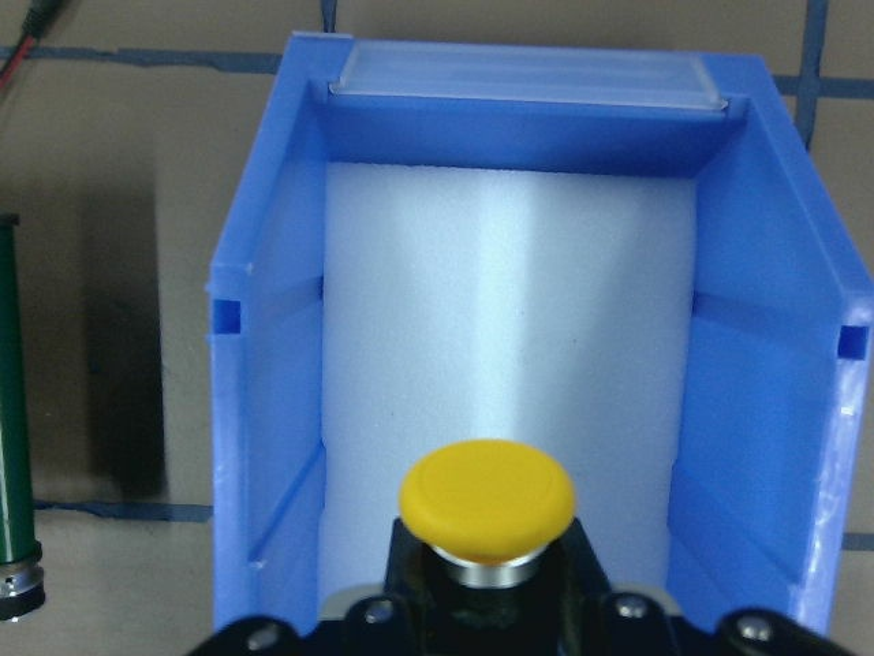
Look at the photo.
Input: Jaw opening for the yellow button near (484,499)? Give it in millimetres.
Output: Around 39 mm.
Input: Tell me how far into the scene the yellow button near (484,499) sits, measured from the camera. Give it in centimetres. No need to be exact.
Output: Around 14 cm.
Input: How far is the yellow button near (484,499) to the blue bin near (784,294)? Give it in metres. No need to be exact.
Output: Around 0.15 m.
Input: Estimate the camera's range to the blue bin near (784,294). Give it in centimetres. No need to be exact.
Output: Around 23 cm.
